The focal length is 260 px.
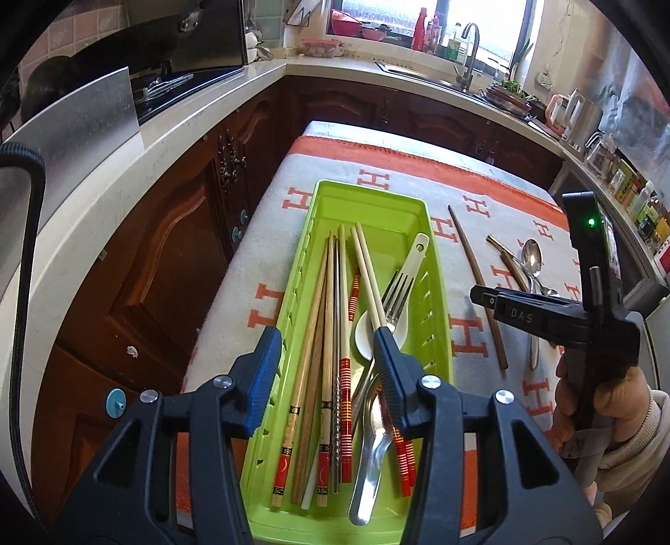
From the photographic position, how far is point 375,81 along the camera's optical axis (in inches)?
24.85

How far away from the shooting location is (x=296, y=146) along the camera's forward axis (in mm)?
406

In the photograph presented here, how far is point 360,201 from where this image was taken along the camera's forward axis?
0.27 metres

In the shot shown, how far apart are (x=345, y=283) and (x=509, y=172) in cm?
98.9

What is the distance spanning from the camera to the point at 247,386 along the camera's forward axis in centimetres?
7.5

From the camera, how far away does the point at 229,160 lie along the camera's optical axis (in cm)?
44.6

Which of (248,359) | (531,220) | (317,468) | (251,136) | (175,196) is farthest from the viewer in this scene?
(251,136)

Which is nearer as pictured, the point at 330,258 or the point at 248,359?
the point at 248,359

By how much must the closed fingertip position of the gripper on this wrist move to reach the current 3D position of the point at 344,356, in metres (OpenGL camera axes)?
(0.012, -0.033, -0.048)

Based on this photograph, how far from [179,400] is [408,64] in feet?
4.81

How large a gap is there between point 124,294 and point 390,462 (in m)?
0.30

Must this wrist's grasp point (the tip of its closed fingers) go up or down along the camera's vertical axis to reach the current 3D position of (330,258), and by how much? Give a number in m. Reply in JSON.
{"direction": "up", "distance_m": 0.038}

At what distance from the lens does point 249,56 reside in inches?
21.81

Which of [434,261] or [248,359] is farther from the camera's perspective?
[434,261]

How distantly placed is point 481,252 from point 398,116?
2.035ft

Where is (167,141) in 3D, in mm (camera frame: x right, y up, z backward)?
(-175, 131, -217)

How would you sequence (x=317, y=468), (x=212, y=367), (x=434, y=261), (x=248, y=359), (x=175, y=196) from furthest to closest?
(x=175, y=196), (x=434, y=261), (x=212, y=367), (x=317, y=468), (x=248, y=359)

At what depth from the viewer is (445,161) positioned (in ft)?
1.52

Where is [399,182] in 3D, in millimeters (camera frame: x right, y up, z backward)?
(108, 121, -368)

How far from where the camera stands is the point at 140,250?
0.783 feet

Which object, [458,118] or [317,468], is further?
[458,118]

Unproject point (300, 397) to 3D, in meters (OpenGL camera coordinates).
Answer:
(-0.020, -0.094, -0.162)

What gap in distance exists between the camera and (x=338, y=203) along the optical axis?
0.28m

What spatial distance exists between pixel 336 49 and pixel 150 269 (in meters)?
1.10

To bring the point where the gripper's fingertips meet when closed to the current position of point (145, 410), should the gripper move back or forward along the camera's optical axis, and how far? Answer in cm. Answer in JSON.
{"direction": "back", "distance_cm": 7.5}

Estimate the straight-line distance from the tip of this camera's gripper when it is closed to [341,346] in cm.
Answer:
6.1

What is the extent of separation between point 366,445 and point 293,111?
2.822 ft
